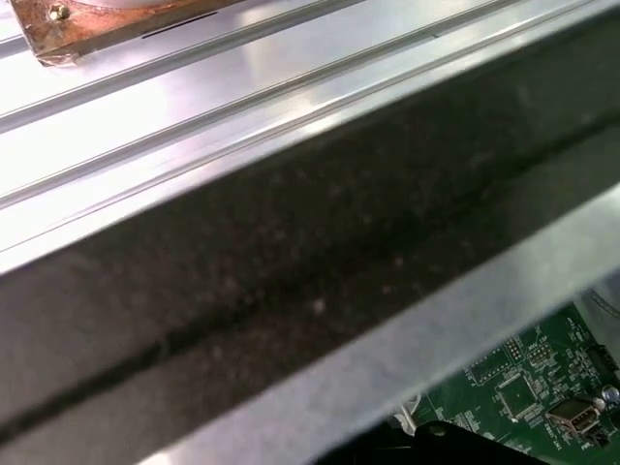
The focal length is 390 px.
Is the separation between the spot at (217, 78) and the camera under 300 millimetres?
yep

Is the separation between the spot at (437, 411) and the camera under 400 millimetres?
yep

Is the separation between the spot at (573, 330) and the camera under 500 millimetres?
yep

Is the separation between the spot at (127, 68) and the camera under 90 millimetres?
nope

Is the separation between the spot at (305, 84) and the camera under 90 millimetres?
nope

Is the separation between the spot at (553, 425) and the camera under 300 millimetres?
yep

please estimate depth for the spot at (106, 26)
approximately 198 millimetres

Find the distance between the spot at (305, 84) and the spot at (217, 78).
approximately 49 millimetres

